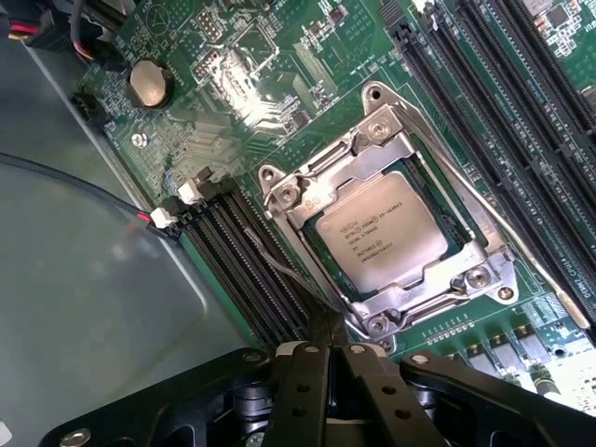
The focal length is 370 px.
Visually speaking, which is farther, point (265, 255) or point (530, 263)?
point (265, 255)

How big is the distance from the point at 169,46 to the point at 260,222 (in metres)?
0.09

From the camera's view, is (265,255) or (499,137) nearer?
(499,137)

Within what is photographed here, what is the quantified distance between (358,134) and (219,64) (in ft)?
0.23

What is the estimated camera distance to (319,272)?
168 millimetres

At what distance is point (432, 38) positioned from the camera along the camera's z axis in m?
0.13

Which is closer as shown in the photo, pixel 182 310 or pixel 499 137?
pixel 499 137

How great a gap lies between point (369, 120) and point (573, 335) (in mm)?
117

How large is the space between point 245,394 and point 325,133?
10.4 centimetres

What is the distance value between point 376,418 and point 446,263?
85mm

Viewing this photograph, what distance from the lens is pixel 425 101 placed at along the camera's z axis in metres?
0.14

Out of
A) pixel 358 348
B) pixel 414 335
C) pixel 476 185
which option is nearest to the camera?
pixel 358 348

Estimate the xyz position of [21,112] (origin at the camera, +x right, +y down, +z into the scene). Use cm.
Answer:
(-12.1, -5.1, 15.9)

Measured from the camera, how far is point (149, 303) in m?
0.16

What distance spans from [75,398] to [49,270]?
47 millimetres

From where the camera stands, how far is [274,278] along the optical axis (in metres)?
0.18

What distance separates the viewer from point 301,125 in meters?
0.16

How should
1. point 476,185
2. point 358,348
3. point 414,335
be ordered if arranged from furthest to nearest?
point 414,335 → point 476,185 → point 358,348

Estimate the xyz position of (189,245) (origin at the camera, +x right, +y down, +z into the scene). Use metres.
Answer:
(-0.055, 0.009, 0.188)

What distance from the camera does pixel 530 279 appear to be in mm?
143

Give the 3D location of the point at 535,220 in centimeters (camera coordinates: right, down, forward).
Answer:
(8.9, -0.3, 13.5)

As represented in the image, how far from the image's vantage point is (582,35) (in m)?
0.12

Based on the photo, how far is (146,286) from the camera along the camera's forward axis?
165 millimetres
